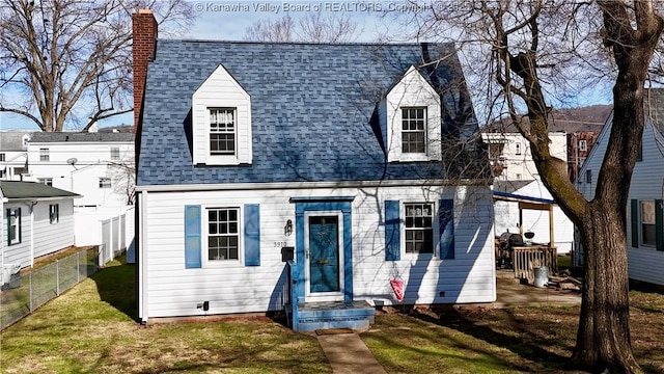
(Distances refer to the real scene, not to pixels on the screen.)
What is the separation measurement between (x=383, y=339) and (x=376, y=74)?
8.08 metres

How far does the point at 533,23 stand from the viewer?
35.3 ft

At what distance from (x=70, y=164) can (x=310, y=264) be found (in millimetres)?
37899

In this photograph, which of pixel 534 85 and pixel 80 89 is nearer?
pixel 534 85

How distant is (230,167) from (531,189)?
67.6ft

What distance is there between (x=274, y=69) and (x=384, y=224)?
222 inches

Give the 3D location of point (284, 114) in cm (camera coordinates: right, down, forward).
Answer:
(-131, -200, 1559)

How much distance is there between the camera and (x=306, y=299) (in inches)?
571

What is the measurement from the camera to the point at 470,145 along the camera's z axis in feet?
49.6

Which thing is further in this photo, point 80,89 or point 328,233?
point 80,89

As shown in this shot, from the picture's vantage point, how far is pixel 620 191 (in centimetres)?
970

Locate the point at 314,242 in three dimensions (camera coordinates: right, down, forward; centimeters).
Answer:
(-45, 145, 1472)

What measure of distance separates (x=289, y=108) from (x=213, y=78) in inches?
92.6

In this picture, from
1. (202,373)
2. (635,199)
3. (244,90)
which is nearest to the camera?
(202,373)

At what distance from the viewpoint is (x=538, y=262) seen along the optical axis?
20.0 meters

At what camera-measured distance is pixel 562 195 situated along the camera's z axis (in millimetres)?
10000

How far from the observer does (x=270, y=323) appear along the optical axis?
13.8 metres

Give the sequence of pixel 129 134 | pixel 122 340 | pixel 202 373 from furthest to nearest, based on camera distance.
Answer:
1. pixel 129 134
2. pixel 122 340
3. pixel 202 373

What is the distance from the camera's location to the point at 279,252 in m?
14.4

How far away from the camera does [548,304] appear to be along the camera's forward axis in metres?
15.5

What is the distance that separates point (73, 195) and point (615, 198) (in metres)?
27.9

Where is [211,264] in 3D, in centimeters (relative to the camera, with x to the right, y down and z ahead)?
(-301, 193, 1402)

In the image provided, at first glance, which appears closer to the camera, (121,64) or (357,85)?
(357,85)
